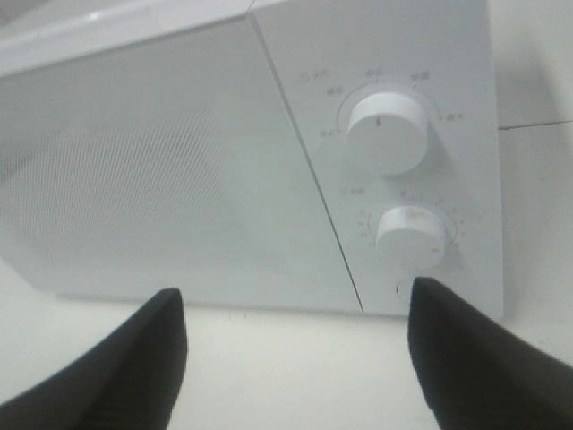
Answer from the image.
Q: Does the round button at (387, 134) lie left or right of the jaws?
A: right
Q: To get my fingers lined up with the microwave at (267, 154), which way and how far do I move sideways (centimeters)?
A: left 0.8 centimeters
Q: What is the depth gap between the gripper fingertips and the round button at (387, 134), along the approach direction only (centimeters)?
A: about 8.9 centimeters
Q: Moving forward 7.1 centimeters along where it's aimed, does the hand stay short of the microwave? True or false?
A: true
